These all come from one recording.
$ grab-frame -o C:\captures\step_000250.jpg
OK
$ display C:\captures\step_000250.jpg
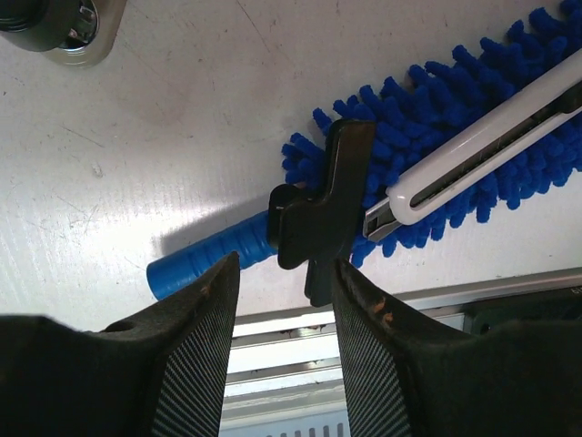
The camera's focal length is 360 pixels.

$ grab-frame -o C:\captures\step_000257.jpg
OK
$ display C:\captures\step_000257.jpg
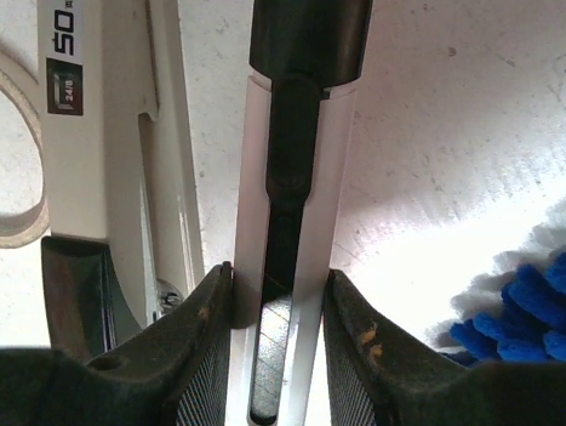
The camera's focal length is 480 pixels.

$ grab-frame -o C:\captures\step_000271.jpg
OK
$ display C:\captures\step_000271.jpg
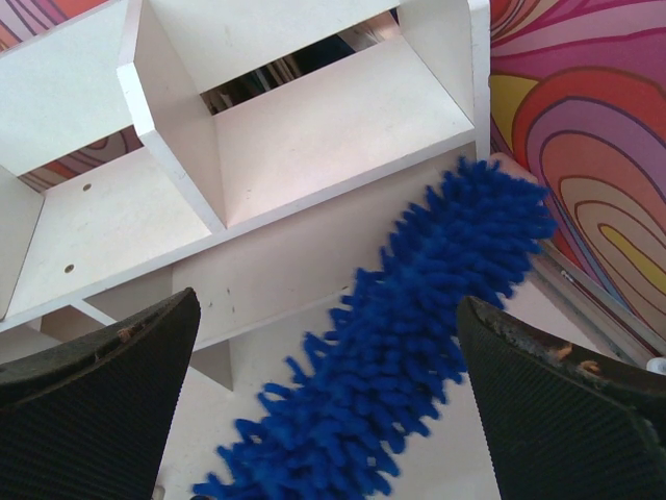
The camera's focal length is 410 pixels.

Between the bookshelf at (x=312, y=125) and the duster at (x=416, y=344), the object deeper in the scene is the bookshelf.
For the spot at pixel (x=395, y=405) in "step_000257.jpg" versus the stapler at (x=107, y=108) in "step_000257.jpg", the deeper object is the stapler at (x=107, y=108) in "step_000257.jpg".
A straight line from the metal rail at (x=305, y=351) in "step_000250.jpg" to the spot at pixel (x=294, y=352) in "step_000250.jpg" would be 8 mm long.
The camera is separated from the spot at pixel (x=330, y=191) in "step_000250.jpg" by 162 mm.
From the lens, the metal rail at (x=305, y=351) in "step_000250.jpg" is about 249 mm away.
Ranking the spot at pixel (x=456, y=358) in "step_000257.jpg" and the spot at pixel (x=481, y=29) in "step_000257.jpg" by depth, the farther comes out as the spot at pixel (x=456, y=358) in "step_000257.jpg".
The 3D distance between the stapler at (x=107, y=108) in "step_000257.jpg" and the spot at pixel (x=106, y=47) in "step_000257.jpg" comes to 17 mm.
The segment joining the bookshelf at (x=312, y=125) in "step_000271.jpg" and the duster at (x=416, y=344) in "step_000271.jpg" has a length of 188 mm.
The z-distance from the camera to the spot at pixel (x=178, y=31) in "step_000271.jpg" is 307 mm.
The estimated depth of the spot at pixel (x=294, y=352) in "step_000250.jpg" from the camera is 248 mm.
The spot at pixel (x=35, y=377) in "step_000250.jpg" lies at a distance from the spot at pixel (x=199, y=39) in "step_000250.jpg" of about 174 mm.
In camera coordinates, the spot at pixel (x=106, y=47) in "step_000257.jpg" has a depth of 139 mm.
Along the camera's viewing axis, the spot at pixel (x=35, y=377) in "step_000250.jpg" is 36 mm out.
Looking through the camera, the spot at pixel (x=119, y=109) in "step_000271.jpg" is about 341 mm away.
